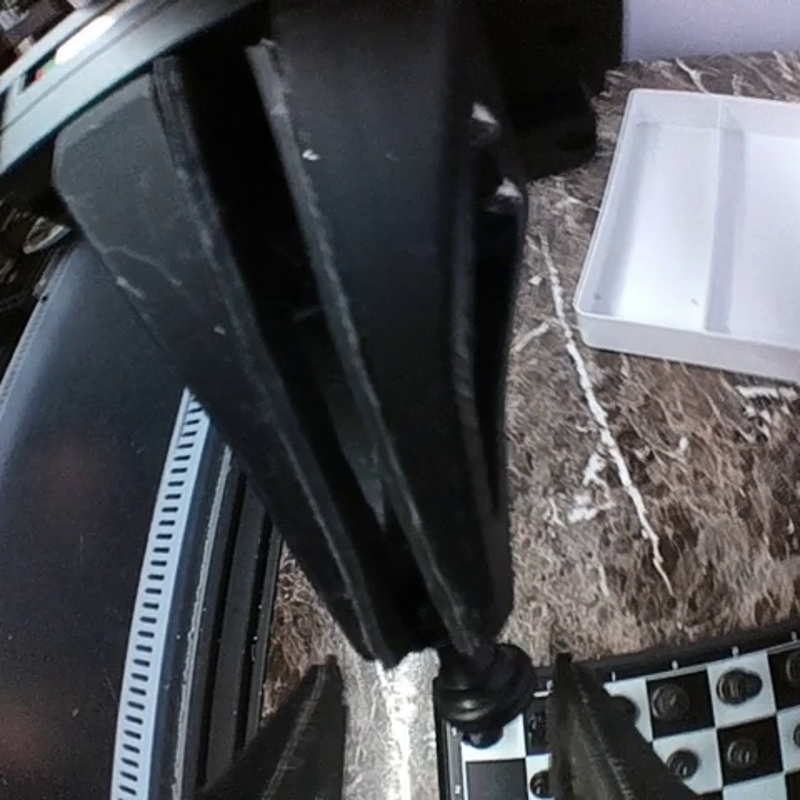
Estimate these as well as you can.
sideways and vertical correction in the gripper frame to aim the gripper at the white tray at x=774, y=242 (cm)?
24 cm right, then 4 cm up.
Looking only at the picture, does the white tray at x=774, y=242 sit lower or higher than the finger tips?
Higher.
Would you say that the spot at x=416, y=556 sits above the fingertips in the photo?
Yes.
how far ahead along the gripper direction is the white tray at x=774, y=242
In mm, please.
Roughly 316 mm.
